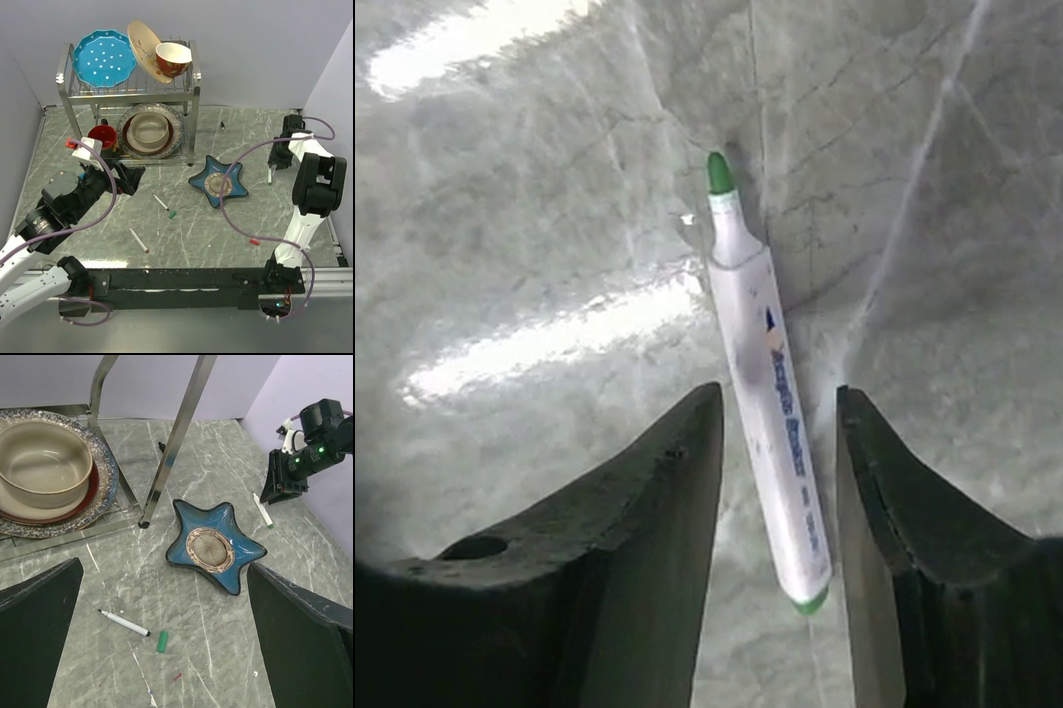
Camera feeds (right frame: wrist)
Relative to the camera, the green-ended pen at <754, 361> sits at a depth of 16.0 cm.
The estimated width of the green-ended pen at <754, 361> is 1.2 cm.
